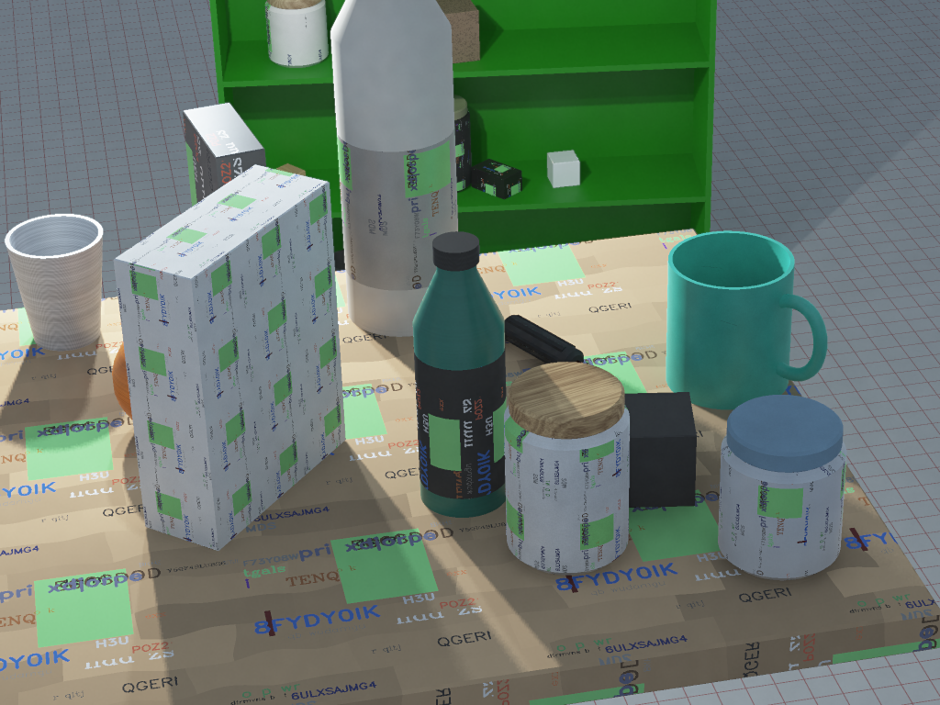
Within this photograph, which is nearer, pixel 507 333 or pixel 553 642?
pixel 553 642

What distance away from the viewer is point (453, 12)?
327.6 cm

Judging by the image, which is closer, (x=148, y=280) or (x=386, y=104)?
(x=148, y=280)

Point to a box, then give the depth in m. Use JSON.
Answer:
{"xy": [232, 352], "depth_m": 1.434}

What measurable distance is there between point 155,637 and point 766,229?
2535 millimetres

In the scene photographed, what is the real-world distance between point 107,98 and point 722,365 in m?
2.946

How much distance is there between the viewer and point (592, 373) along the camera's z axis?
142.9 centimetres

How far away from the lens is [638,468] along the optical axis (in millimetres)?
1491

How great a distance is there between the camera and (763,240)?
163.0 cm

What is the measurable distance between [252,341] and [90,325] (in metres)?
0.299

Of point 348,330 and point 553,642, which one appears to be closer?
point 553,642

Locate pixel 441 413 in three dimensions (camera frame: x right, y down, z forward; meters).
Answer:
(-0.019, 0.040, 1.465)

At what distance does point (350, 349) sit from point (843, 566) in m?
0.443

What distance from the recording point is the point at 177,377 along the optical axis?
142.0 centimetres

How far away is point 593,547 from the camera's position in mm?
1428

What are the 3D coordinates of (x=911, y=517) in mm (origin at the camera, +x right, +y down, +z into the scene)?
(598, 223, 3050)

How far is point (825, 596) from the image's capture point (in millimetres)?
1416

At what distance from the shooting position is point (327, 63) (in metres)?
3.325
